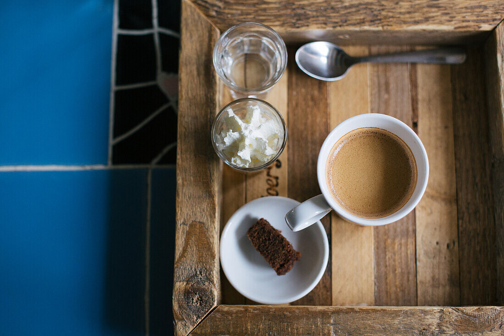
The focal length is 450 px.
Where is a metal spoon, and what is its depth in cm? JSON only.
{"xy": [341, 62], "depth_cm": 37.7}
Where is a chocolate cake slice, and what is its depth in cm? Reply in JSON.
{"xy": [273, 246], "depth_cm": 35.5}
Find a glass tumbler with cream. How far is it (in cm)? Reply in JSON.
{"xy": [249, 134], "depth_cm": 32.7}
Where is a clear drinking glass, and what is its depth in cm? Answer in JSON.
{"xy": [250, 58], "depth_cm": 38.4}
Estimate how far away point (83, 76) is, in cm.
44.7
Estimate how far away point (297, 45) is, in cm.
38.2
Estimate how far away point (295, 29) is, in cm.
35.7
